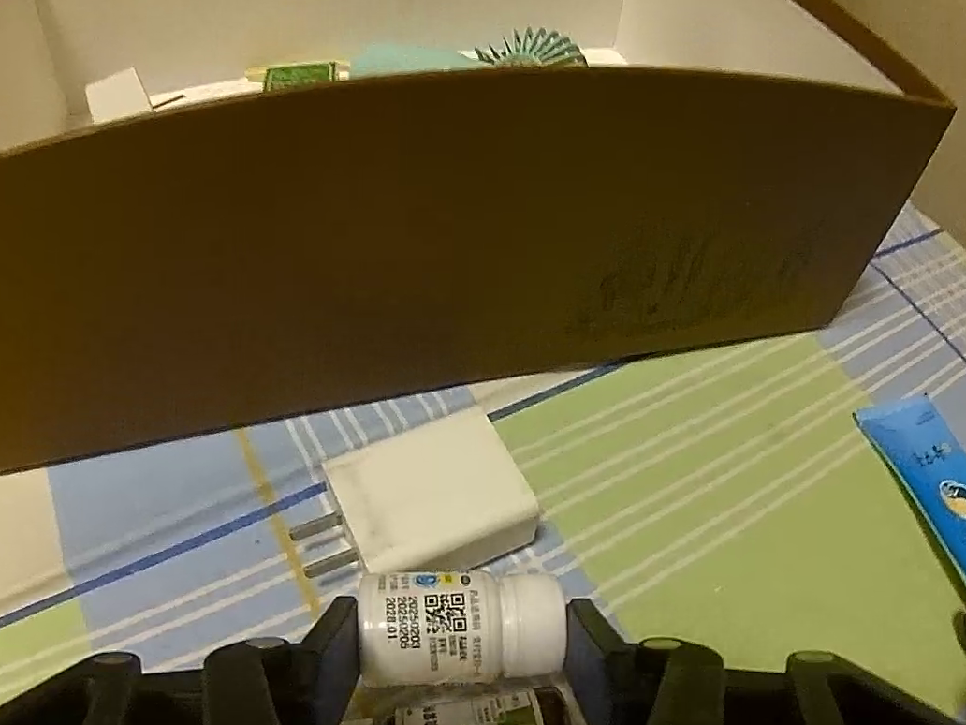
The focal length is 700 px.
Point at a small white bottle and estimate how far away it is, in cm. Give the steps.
Position in the image: (432, 627)
Opposite edges: (459, 572), (464, 681)
Apparent size = sqrt((464 - 459)^2 + (681 - 572)^2) = 109 px
Physical size ≈ 2.4 cm
Distance = focal length * physical size / apparent size = 700 * 2.4 / 109 = 15.4 cm
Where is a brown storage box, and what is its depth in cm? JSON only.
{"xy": [79, 288], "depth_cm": 15.6}
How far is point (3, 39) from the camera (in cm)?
22.2
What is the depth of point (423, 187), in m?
0.162
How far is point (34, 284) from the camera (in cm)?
14.9
